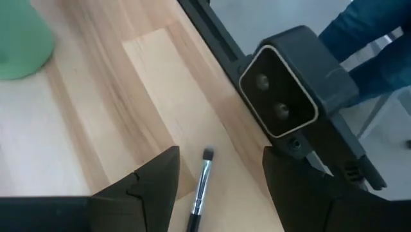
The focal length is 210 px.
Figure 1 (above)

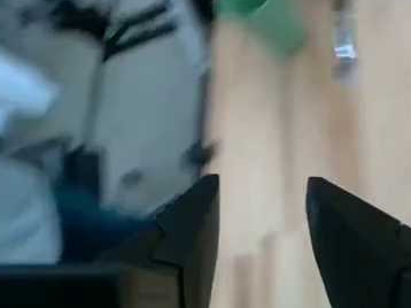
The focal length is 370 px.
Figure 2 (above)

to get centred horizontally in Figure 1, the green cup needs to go right.
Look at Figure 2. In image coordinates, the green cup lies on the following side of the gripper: right.
